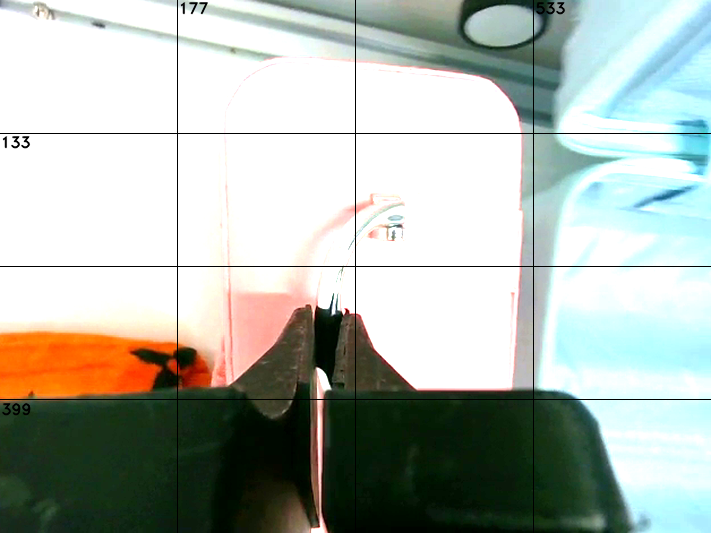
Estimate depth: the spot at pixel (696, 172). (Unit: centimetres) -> 25.1
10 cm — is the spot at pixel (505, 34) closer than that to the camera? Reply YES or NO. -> NO
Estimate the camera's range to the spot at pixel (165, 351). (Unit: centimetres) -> 28.6
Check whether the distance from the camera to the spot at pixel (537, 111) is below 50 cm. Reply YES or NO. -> YES
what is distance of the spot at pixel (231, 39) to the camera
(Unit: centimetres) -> 33.8
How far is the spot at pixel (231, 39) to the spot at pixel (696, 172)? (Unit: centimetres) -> 32.7
